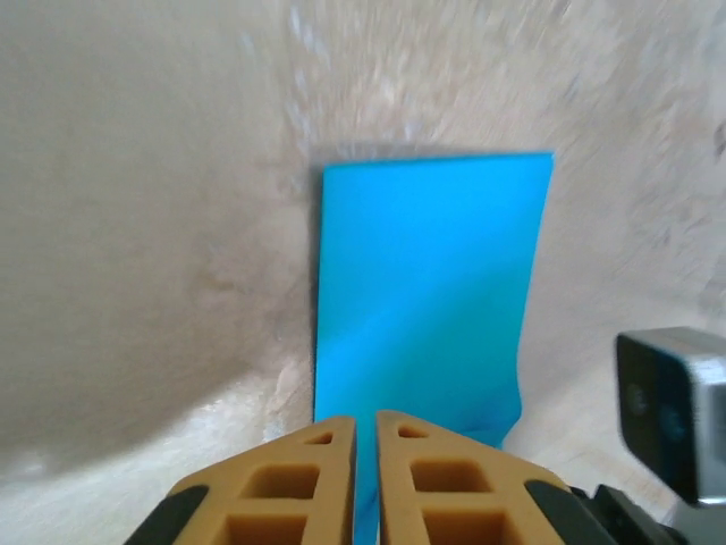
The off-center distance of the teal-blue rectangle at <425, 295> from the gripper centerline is 1.9 centimeters to the right.
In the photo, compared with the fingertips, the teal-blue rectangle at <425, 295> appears higher.
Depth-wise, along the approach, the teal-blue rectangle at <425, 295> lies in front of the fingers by 4.5 centimeters.
